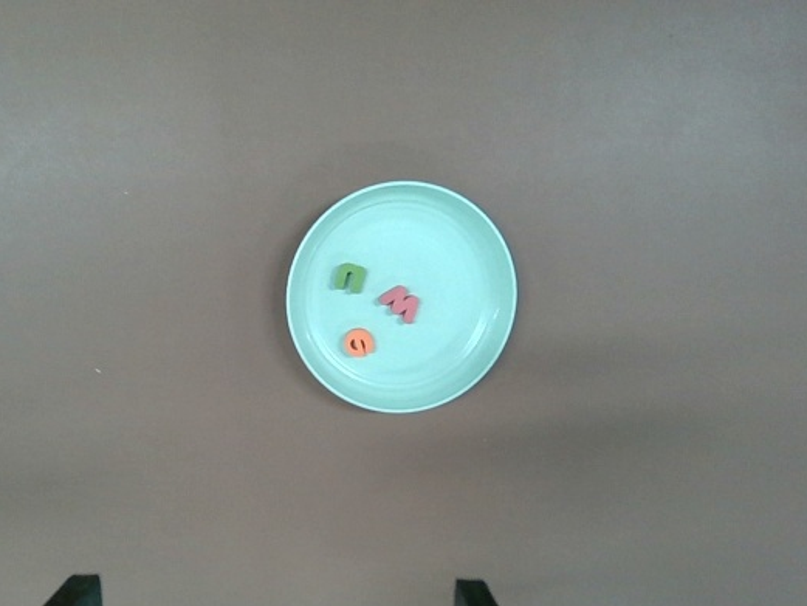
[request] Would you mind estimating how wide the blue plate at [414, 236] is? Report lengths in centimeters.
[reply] ~19.7 cm
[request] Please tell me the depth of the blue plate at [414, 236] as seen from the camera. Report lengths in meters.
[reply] ~0.519 m
